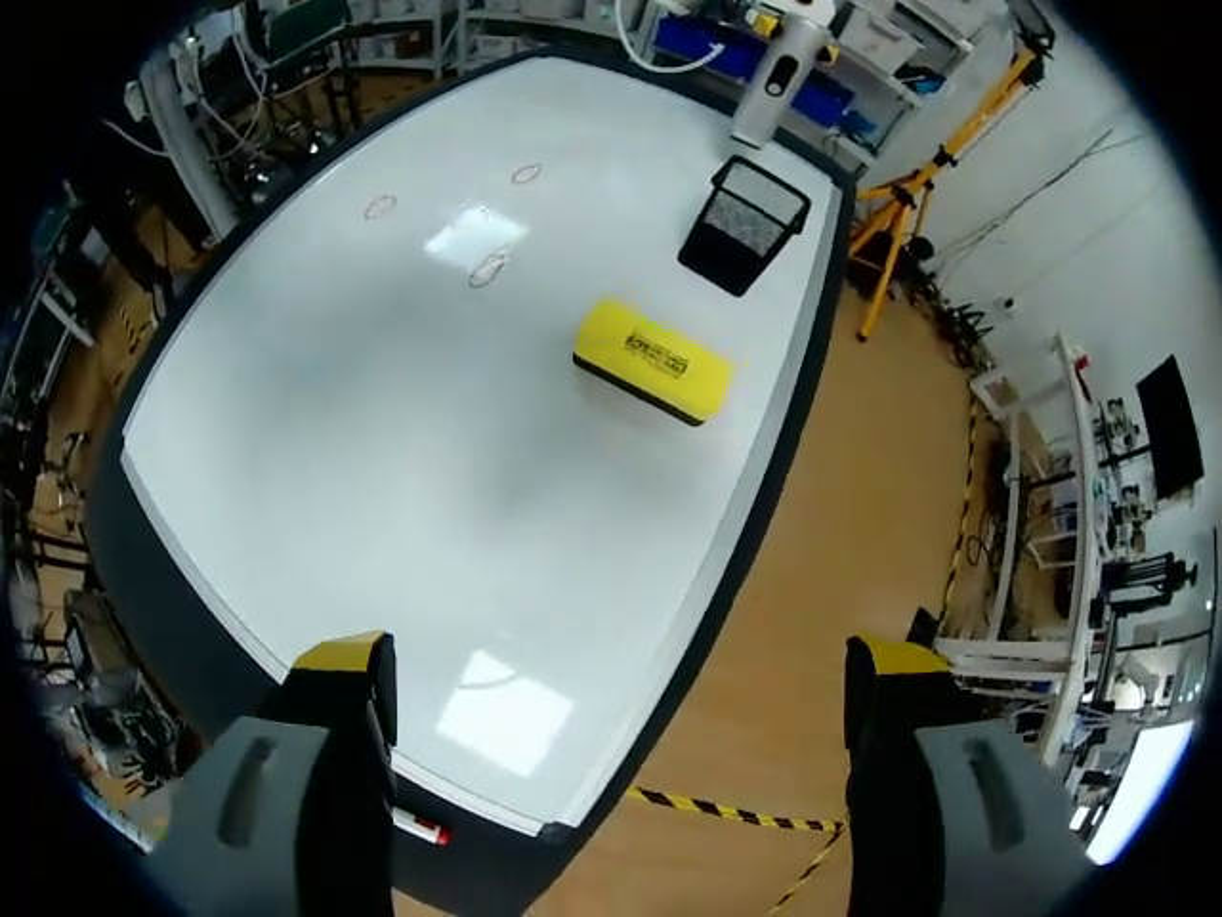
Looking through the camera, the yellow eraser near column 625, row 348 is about 26.8 cm away.
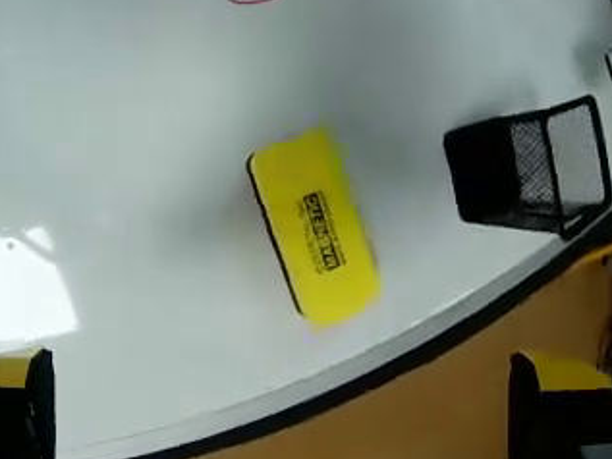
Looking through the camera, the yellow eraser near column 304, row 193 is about 22.6 cm away.
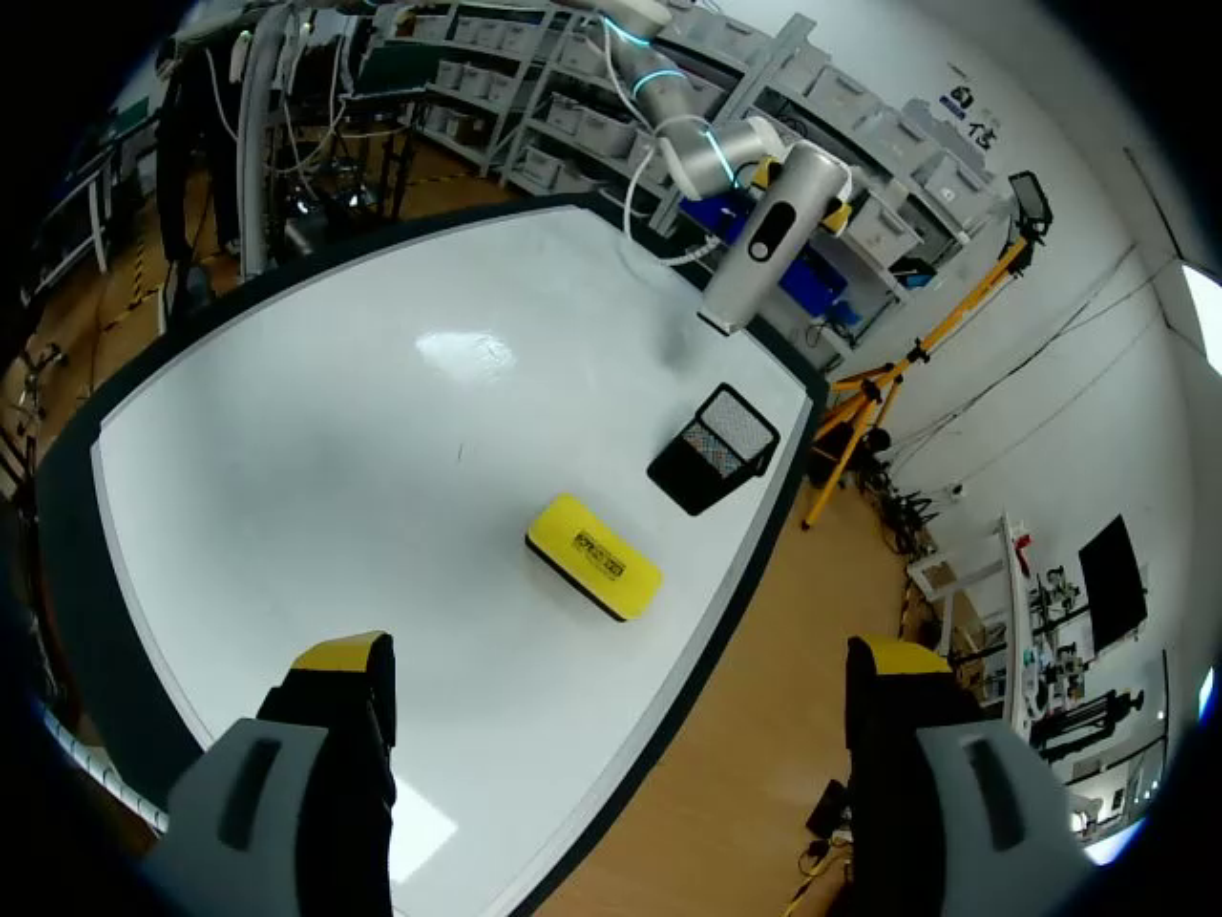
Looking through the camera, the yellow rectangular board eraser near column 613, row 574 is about 30.5 cm away.
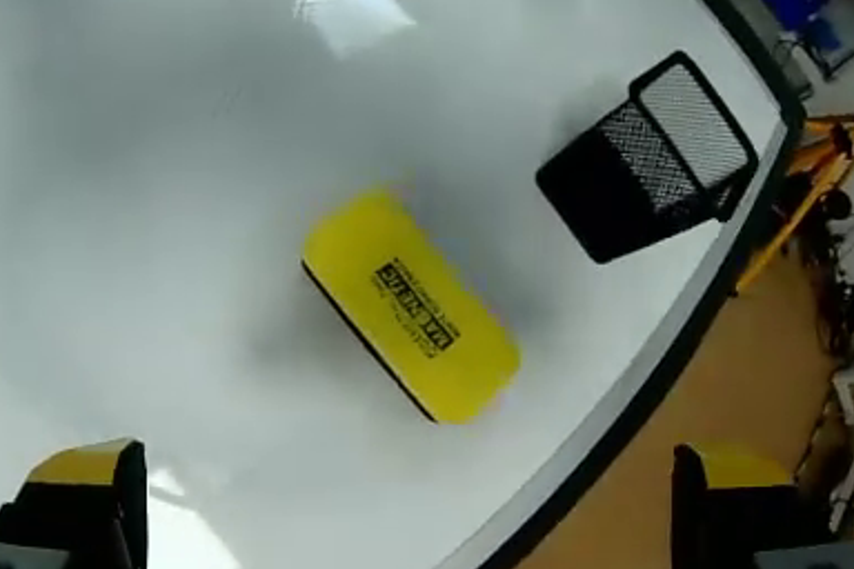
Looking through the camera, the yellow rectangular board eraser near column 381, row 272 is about 20.7 cm away.
